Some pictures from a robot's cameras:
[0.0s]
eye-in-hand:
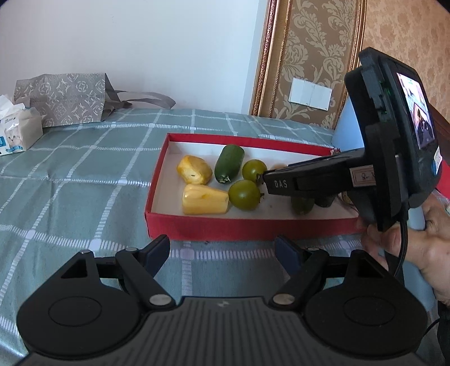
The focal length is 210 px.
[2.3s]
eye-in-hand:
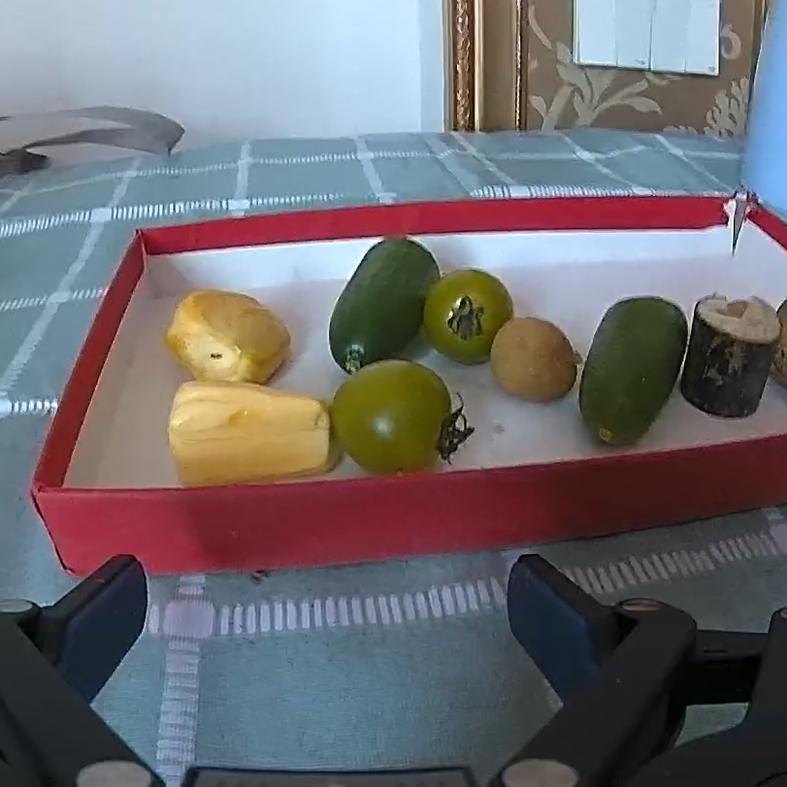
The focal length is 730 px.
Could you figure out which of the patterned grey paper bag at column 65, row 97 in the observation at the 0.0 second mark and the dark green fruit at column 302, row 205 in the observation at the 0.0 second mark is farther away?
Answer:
the patterned grey paper bag
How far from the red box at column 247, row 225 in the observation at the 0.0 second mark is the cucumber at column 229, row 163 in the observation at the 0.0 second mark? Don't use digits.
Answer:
four inches
